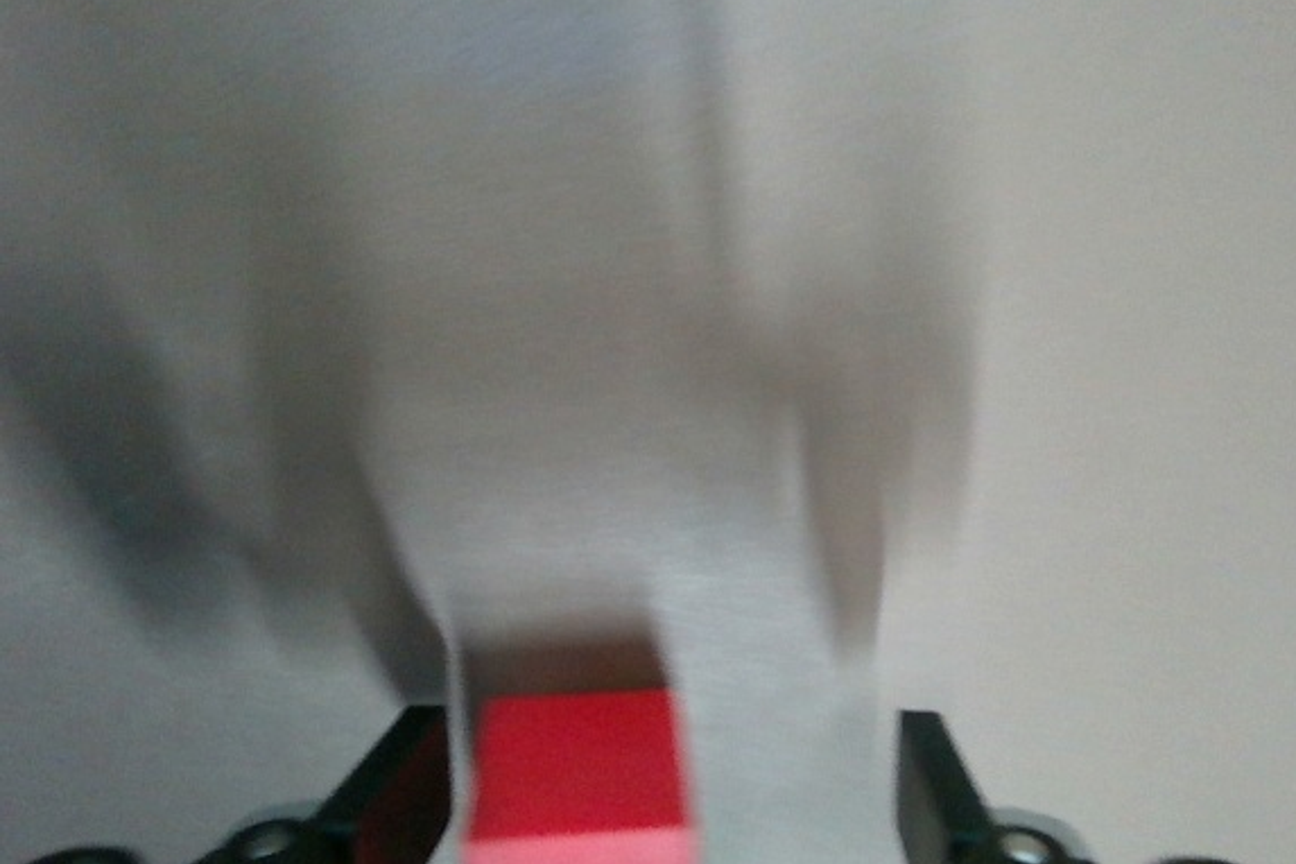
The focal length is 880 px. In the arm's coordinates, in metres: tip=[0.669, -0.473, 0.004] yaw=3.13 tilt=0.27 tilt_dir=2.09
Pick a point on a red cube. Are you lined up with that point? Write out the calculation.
Red cube: at (575, 795)
Spot straight below the gripper: (675, 775)
Error right in the picture ≈ -0.017 m
Error up in the picture ≈ 0.015 m (measured parallel to the ground, though from here the point appears below the landing spot)
Picture right, in the arm's axes = (cos(yaw), sin(yaw)) = (cos(3.13), sin(3.13)) = (-1.000, 0.012)
Picture up, in the arm's axes = (-sin(yaw), cos(yaw)) = (-0.012, -1.000)
Move = error right × picture right + error up × picture up = -0.017 × (-1.000, 0.012) + 0.015 × (-0.012, -1.000) = (0.017, -0.015) m
New position = tip + move = (0.669, -0.473) + (0.017, -0.015) = (0.686, -0.488) m
Distance to move = √(0.017² + (-0.015)²) = 0.023 m
Lined up (within 0.02 m)? 0.023 ≥ 0.02, so no
